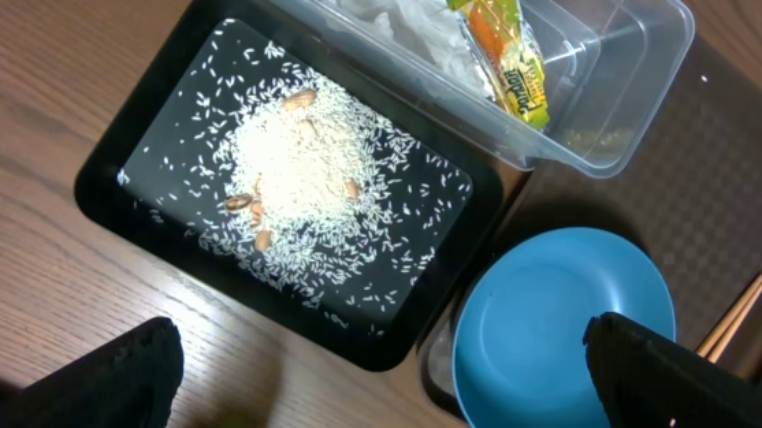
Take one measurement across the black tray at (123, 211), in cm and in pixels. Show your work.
Real size ~ 29.8 cm
Opposite edges: (137, 85), (457, 281)
Size in the image = sqrt((457 - 137)**2 + (281 - 85)**2) = 375 px
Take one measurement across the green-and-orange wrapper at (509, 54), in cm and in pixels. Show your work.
Real size ~ 4.9 cm
Opposite edges: (478, 65), (536, 45)
Size in the image = sqrt((536 - 478)**2 + (65 - 45)**2) = 61 px
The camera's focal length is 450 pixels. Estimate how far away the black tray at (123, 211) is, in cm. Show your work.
Distance from the camera = focal length * real size / size in the image = 450 * 29.8 / 375 = 35.8 cm
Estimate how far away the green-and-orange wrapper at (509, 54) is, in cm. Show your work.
Distance from the camera = focal length * real size / size in the image = 450 * 4.9 / 61 = 36.1 cm
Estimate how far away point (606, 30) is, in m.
0.37
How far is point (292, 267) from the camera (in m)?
0.36
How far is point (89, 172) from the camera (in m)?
0.33
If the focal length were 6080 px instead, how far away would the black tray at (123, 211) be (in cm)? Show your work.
Distance from the camera = focal length * real size / size in the image = 6080 * 29.8 / 375 = 483.2 cm
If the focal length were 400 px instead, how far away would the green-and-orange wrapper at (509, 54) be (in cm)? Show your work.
Distance from the camera = focal length * real size / size in the image = 400 * 4.9 / 61 = 32.1 cm
